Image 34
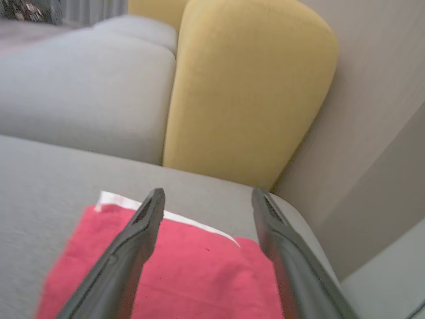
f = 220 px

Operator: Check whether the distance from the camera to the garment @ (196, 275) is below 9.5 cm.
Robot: No
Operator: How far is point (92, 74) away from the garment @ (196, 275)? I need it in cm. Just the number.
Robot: 71.7
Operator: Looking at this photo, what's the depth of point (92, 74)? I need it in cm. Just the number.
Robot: 67.8
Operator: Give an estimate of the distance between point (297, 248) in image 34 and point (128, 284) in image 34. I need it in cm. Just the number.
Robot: 5.7
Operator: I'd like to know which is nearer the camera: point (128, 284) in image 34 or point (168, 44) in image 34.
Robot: point (128, 284) in image 34
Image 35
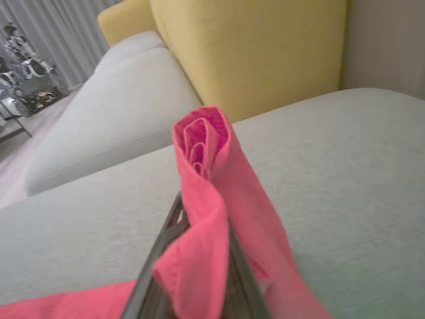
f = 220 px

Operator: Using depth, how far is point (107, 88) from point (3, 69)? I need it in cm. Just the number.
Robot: 311.9
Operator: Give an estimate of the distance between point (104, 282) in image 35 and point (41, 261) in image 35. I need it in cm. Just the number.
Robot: 11.3
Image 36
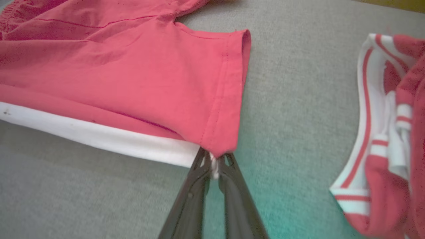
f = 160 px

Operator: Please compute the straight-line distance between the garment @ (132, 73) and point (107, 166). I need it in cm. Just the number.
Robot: 8.6
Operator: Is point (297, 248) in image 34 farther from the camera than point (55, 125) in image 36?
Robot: No
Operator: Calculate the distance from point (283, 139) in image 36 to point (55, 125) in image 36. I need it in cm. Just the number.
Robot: 17.7
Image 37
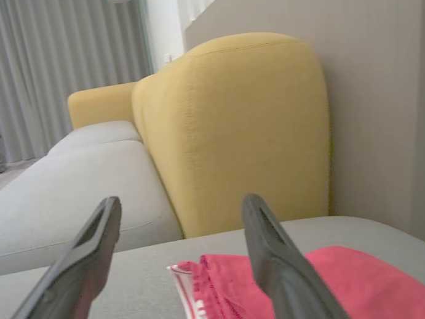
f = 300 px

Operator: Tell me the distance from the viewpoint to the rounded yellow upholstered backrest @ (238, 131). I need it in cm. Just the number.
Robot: 56.7
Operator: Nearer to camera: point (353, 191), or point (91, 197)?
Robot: point (353, 191)
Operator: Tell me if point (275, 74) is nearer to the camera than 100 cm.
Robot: Yes
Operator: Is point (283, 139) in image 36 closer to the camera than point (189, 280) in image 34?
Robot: Yes
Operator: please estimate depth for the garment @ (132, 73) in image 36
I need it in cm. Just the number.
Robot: 15.1
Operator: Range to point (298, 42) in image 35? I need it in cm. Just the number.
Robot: 46.5
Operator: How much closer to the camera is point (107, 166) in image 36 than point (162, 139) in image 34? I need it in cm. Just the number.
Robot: 48.6
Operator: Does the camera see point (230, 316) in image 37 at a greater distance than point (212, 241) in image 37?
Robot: No
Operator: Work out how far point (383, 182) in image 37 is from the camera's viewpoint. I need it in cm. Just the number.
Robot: 55.4
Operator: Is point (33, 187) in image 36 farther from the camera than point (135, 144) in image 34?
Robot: No
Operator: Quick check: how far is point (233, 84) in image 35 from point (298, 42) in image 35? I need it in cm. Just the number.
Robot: 14.8
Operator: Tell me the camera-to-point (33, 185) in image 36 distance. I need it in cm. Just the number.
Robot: 13.5
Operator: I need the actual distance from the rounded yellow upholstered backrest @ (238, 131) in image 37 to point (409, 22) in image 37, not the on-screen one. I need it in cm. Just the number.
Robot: 28.7
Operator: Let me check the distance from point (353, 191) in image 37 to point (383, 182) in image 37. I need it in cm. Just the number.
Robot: 7.6
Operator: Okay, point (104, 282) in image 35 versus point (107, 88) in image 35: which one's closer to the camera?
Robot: point (104, 282) in image 35
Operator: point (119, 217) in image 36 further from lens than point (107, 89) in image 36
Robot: No
